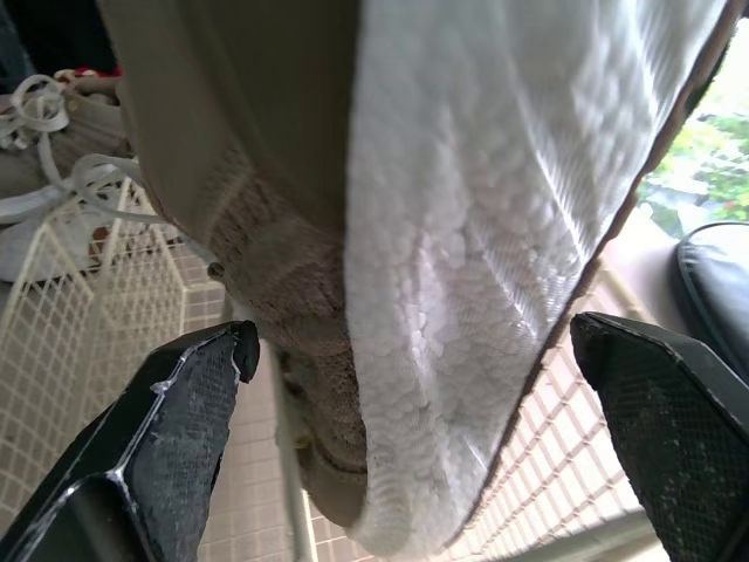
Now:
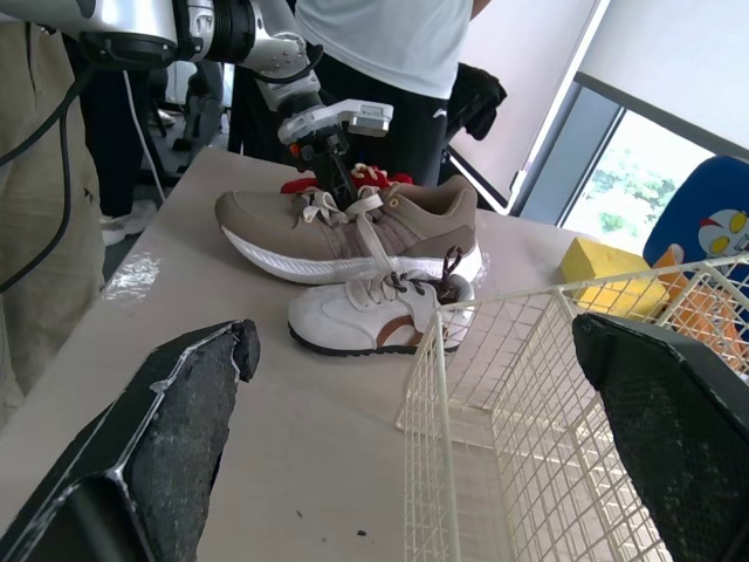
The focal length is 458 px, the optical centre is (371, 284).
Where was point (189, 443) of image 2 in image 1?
on the gripper
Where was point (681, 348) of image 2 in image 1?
on the gripper
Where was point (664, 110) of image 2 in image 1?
out of view
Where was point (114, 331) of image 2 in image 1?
out of view
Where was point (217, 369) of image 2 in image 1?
on the gripper
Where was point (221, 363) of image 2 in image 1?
on the gripper
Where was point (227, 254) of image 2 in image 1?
out of view
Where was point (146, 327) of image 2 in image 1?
out of view
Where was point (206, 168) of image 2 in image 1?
out of view
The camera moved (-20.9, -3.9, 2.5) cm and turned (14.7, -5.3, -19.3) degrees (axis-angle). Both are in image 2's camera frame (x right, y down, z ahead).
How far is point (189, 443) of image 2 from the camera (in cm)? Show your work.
Same point in image 1: it moves with the camera, so can't triangulate
Depth ≈ 7.4 cm
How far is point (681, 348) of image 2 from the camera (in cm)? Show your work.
Same point in image 1: it moves with the camera, so can't triangulate
Depth ≈ 7.3 cm
